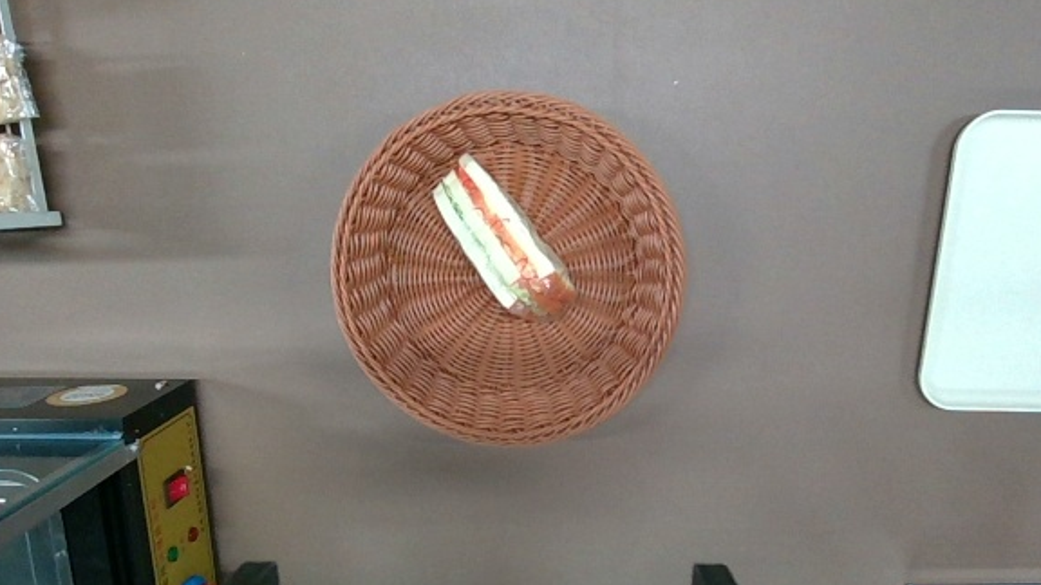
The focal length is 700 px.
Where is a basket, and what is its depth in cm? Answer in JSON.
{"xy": [394, 343], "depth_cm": 62.4}
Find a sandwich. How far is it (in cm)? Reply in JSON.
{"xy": [505, 237], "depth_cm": 52.3}
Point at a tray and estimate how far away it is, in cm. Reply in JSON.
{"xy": [1029, 271], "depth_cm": 61.8}
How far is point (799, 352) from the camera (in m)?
0.644
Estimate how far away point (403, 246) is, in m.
0.616
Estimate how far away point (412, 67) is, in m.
0.591
